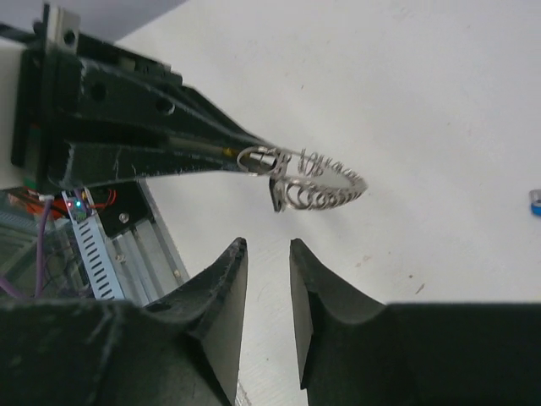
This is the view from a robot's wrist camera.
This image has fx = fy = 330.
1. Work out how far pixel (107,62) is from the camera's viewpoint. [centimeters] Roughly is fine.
17 cm from the camera.
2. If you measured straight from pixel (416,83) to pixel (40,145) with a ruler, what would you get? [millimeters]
They're about 466 mm apart.
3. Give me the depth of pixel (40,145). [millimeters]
The camera is 133 mm from pixel (40,145).
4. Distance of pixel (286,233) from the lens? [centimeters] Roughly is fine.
Somewhere near 42 cm.
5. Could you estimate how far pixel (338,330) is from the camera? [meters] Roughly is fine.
Depth: 0.05 m.
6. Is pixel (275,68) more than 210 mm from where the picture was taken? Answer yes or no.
yes
